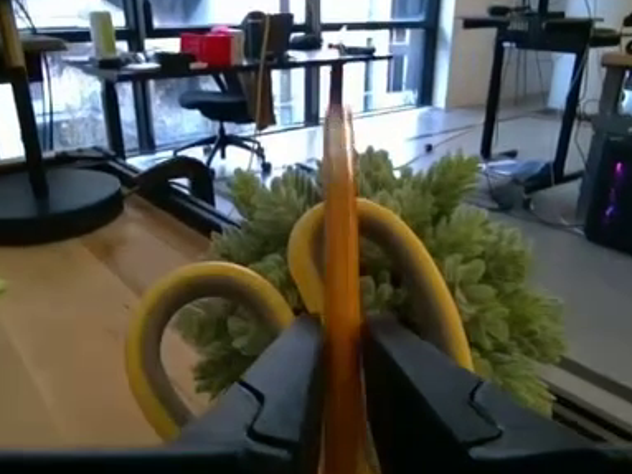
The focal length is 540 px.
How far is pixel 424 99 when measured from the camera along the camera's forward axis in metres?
5.296

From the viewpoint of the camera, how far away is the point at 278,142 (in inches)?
156.62

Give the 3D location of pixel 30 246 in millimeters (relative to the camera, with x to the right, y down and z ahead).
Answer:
(-257, 9, 470)

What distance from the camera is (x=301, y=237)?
0.421ft

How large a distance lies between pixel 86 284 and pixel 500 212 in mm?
2898

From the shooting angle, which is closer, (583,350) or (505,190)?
(583,350)

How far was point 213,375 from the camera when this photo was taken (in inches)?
7.84

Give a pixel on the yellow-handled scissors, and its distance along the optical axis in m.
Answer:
[185, 296], 0.122 m

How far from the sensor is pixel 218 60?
247.8 cm

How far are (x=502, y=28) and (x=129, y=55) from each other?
6.410 ft

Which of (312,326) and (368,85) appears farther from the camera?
(368,85)

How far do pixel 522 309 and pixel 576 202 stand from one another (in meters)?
3.040

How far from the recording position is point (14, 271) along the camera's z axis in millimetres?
426

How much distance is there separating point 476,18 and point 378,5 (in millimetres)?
1965

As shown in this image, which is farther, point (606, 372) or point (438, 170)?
point (606, 372)

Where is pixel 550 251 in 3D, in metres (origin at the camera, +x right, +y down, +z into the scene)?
(1.096, 0.071, 2.542)

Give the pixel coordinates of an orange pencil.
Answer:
(335, 194)

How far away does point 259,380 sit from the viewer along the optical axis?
7.3 centimetres

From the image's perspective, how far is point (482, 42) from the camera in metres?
5.146
